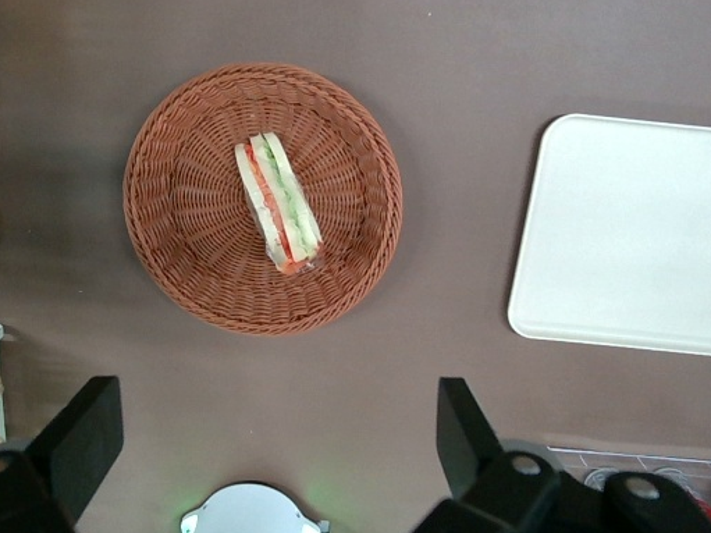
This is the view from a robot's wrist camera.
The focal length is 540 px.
the sandwich vs the tray, which is further away the tray
Tell me how wide the basket is. In millimetres, please. No need to be exact. 292 mm
Give the 3D distance separating the sandwich near (278,203) and the basket near (174,248). In millimetres, please. No need to be exact. 163 mm
